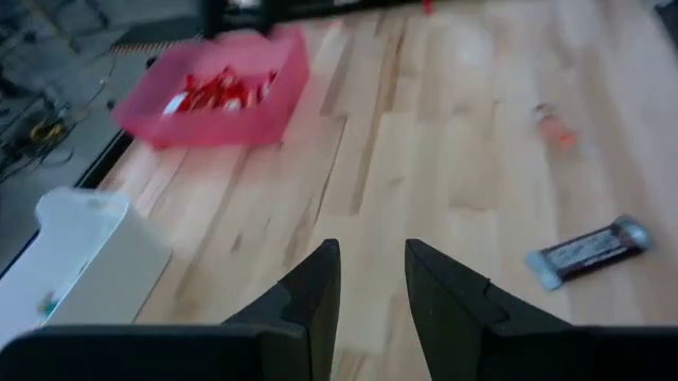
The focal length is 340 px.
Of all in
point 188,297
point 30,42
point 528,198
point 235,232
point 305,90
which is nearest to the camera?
point 528,198

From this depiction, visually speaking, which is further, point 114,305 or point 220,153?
point 220,153

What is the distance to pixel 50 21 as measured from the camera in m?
3.433

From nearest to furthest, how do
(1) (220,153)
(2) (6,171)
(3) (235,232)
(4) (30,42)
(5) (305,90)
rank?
(3) (235,232)
(1) (220,153)
(5) (305,90)
(2) (6,171)
(4) (30,42)

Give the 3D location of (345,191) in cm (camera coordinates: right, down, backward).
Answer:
(0.4, -0.3, -37.4)

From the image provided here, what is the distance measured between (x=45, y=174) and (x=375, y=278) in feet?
8.962

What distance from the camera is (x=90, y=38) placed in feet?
11.657

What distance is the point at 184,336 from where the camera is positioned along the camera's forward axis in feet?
0.114

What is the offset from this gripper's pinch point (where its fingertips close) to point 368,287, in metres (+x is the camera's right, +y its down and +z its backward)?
(0.013, 0.063, -0.191)

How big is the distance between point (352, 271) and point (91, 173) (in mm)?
426

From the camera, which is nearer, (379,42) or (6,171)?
(379,42)

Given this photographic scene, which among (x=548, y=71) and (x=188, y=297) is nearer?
(x=188, y=297)

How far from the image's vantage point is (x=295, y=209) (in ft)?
1.237

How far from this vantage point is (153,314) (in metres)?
0.340

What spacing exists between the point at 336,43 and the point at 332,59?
0.150ft

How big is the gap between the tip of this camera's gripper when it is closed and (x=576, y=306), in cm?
22.5

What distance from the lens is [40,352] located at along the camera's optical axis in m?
0.035

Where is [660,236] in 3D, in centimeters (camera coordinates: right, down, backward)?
(24.8, 3.3, -26.4)

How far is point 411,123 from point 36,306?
1.511 ft

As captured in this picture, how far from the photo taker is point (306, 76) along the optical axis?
52.1 cm

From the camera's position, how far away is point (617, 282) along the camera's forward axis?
25.3cm

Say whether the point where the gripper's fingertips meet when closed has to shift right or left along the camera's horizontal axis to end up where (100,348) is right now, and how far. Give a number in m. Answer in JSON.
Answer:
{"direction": "left", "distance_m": 0.035}

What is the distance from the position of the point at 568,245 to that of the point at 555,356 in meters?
0.276

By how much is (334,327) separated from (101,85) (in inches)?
138.39

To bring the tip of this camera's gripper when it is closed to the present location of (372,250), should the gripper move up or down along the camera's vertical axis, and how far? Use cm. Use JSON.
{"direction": "down", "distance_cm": 3.4}

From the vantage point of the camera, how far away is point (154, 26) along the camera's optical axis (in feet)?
10.978

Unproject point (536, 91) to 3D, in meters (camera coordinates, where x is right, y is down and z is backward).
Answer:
(0.224, -0.118, -0.391)
